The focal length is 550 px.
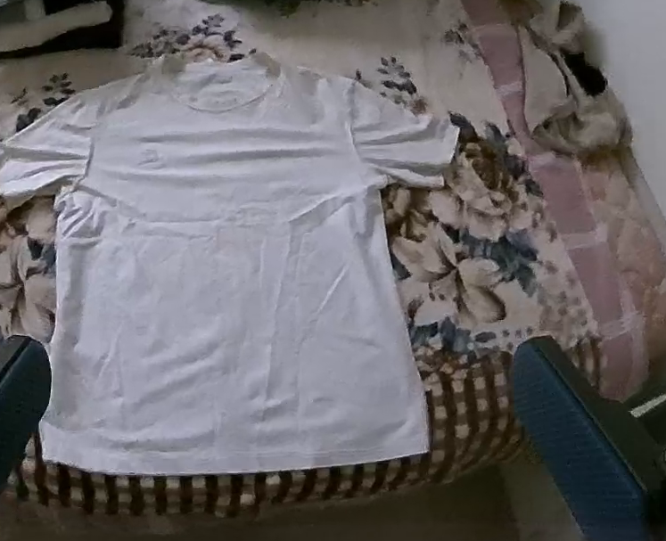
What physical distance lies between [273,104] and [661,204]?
2.230ft

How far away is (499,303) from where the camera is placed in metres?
0.74

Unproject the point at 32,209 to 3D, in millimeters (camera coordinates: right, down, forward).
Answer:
(-426, -75, 704)

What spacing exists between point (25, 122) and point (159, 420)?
20.44 inches

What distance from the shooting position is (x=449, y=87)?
88.2 centimetres

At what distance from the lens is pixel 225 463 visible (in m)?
0.61

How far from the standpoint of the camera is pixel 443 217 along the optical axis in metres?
0.78

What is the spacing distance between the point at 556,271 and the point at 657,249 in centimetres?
22.8

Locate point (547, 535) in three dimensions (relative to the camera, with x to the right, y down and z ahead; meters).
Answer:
(0.454, 0.567, 1.004)

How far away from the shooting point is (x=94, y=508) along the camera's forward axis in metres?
0.58

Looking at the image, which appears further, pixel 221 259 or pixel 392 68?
pixel 392 68

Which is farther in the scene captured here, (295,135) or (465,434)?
(295,135)

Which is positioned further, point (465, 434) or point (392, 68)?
point (392, 68)

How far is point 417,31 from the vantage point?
92.9 cm

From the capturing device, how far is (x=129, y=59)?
834 mm

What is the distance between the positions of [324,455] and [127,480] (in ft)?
0.76

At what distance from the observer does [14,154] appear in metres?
0.73

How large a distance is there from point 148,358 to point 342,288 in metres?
0.26

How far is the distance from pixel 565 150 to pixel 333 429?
0.59 metres

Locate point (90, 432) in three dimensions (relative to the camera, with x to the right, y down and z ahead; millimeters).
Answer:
(-277, 201, 591)

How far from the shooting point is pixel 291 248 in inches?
28.67
